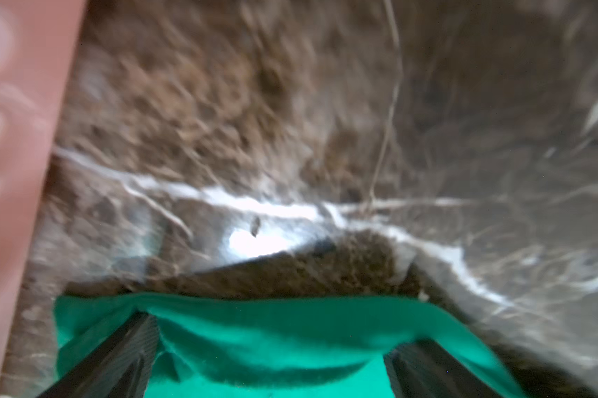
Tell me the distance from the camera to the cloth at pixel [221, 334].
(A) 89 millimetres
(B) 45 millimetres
A
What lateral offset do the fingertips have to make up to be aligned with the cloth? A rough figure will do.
Left by 17 millimetres.
